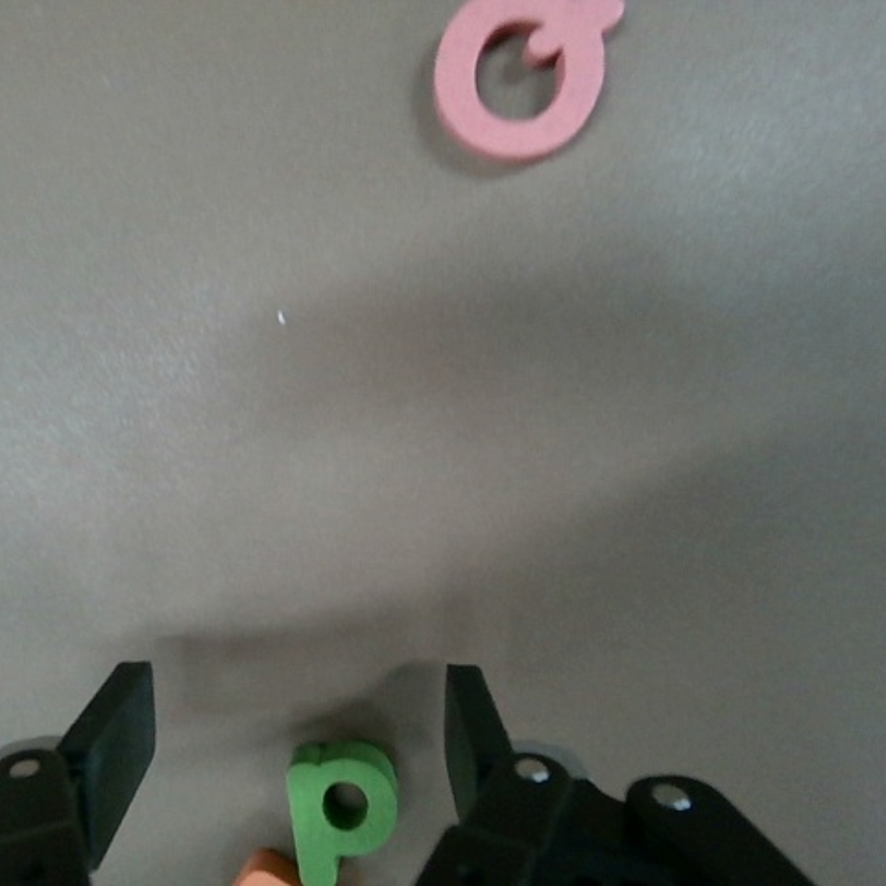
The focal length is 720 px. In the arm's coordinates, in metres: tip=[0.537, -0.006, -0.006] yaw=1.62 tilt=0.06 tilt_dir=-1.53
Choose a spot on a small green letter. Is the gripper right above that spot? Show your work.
Small green letter: at (333, 829)
Where the gripper would land: (298, 716)
Offset right in the picture: about 0.009 m
Offset up in the picture: about -0.023 m
Picture right, in the arm's axes = (cos(yaw), sin(yaw)) = (cos(1.62), sin(1.62)) = (-0.049, 0.999)
Picture up, in the arm's axes = (-sin(yaw), cos(yaw)) = (-0.999, -0.049)
Move = offset right * picture right + offset up * picture up = 0.009 * (-0.049, 0.999) + (-0.023) * (-0.999, -0.049) = (0.023, 0.010) m
Goal = tip + move = (0.537, -0.006) + (0.023, 0.010) = (0.560, 0.004) m
Distance to move = sqrt(0.023^2 + 0.010^2) = 0.025 m
Lined up (within 0.02 m)? 0.025 >= 0.02, so no
